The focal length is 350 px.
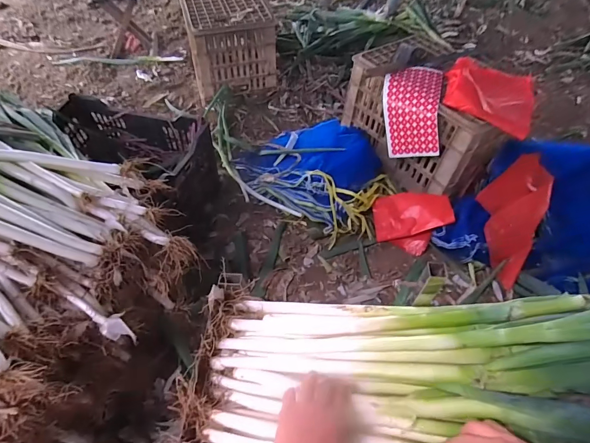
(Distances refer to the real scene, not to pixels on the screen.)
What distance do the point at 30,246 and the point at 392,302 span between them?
0.85m

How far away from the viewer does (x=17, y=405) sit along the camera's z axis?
46.6cm

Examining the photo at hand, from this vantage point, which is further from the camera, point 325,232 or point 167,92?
point 167,92

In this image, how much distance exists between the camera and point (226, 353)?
21.94 inches

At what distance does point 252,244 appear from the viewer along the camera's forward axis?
1049 mm

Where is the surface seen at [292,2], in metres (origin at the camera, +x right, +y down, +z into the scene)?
(-0.024, -1.306, 2.152)

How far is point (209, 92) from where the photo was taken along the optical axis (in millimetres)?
1437

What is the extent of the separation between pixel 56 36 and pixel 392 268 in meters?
2.09

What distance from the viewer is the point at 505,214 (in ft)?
3.13

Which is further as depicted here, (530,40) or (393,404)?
(530,40)

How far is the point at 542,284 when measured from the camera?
3.050 ft

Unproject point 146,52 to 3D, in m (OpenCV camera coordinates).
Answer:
(-0.747, -0.842, 1.740)

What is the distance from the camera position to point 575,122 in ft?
5.30

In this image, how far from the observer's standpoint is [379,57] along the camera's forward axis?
116.6 cm

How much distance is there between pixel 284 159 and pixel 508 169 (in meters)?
0.69

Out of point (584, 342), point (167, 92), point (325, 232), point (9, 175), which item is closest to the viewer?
point (584, 342)

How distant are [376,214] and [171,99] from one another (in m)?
1.03

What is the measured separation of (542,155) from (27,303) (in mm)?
1316

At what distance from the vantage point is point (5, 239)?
23.67 inches

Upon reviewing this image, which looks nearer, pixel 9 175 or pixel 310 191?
pixel 9 175

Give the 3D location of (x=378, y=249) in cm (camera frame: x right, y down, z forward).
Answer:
(24.8, 8.5, 105.5)

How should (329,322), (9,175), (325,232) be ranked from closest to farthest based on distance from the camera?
(329,322), (9,175), (325,232)

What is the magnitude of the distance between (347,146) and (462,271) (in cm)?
50.4
